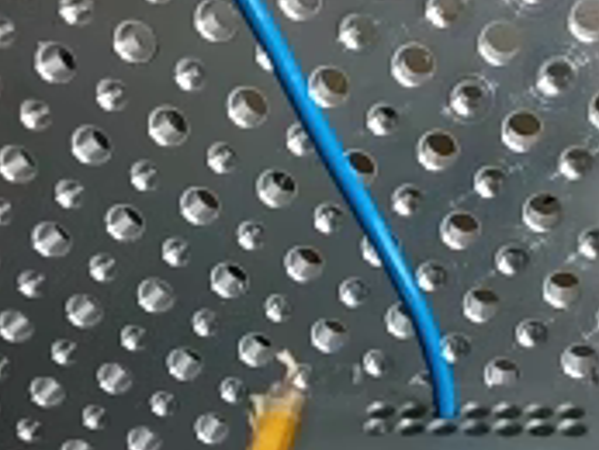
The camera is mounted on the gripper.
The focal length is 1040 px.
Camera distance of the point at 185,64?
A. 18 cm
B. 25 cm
B

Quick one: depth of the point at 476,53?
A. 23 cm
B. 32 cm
A

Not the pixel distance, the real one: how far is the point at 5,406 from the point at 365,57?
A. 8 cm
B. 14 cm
B

